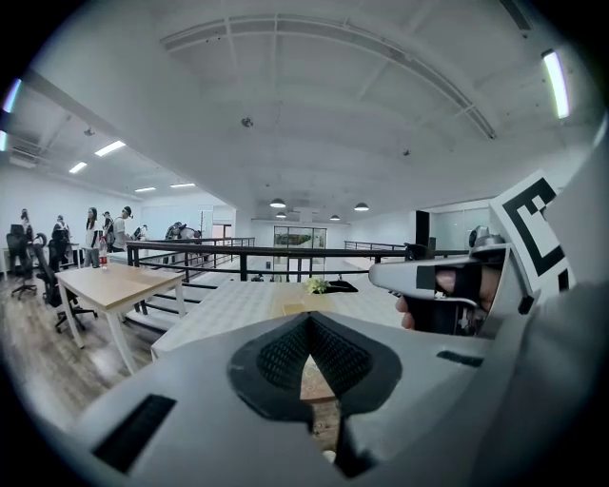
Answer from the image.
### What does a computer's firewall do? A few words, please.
Filters network traffic

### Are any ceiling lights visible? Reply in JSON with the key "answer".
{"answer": "yes"}

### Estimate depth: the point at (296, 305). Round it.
68 cm

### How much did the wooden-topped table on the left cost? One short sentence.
I can't tell the table's price from the photo.

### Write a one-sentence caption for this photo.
A fisheye view past a gripper's dark jaws shows a bright, open office with a railing, a table and people in the background.

